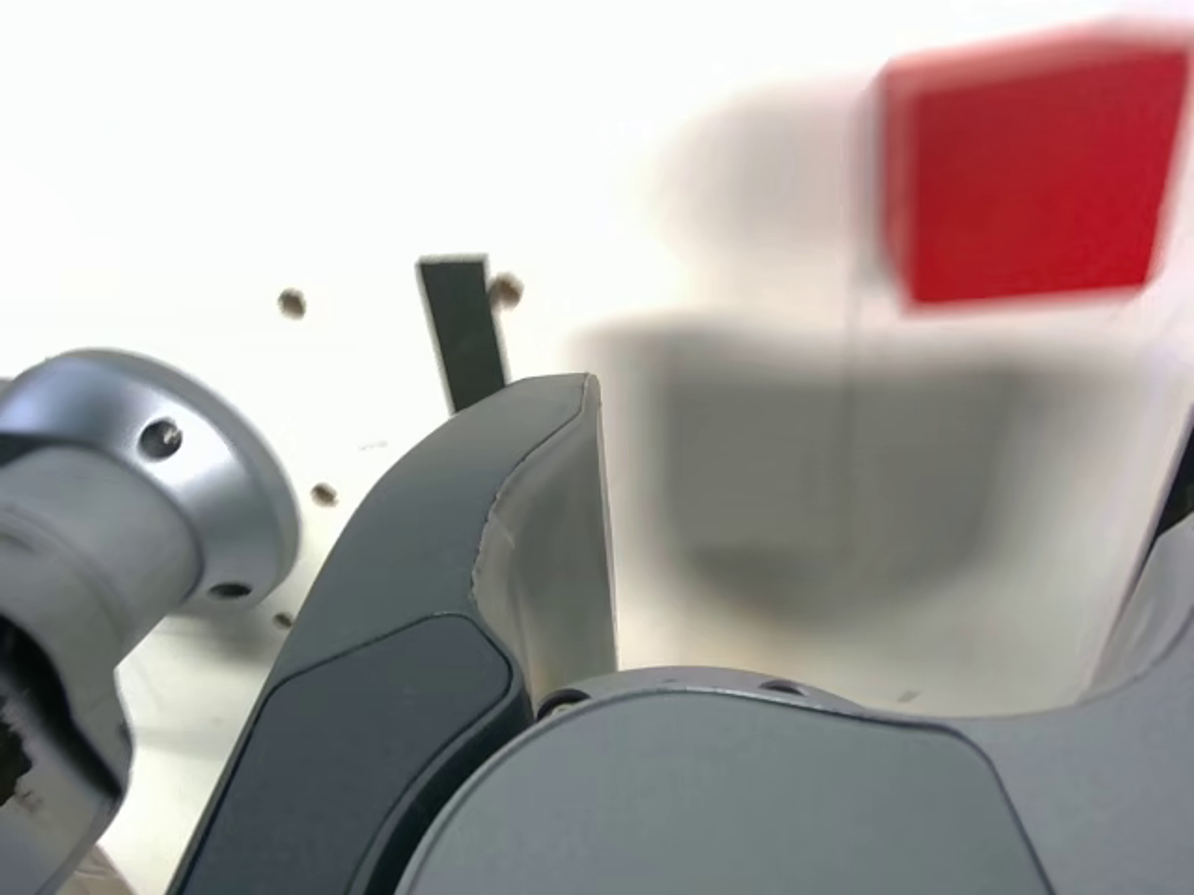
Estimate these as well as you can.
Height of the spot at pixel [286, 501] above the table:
0.000m
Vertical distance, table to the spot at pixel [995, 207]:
0.039m
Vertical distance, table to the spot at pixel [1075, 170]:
0.039m
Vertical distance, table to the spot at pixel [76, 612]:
0.066m
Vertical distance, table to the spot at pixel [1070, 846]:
0.143m
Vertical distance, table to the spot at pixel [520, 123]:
0.000m
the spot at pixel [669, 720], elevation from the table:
0.137m
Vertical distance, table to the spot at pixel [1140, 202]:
0.039m
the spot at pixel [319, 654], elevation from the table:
0.132m
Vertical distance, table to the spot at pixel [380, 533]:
0.114m
